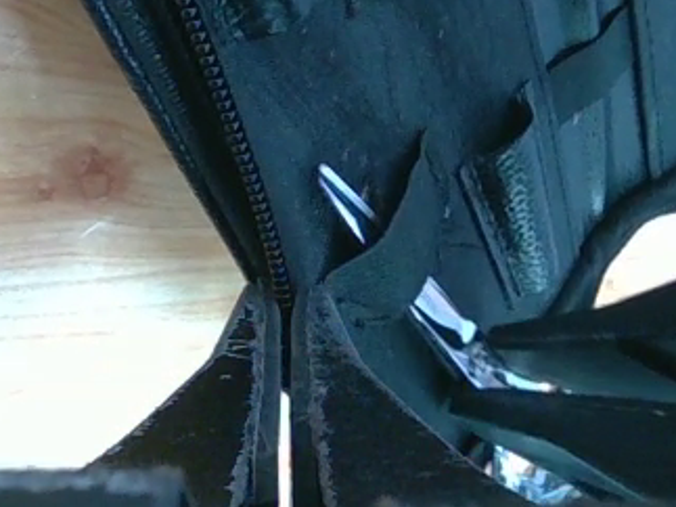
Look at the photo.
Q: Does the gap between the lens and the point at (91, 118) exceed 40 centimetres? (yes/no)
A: No
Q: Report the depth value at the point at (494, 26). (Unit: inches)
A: 7.2 inches
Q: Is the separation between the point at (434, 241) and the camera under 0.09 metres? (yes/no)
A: No
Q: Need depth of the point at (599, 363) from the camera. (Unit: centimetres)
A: 18.4 centimetres
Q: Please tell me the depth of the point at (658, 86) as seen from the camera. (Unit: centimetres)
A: 23.1 centimetres
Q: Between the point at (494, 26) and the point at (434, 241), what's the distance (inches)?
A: 1.8 inches
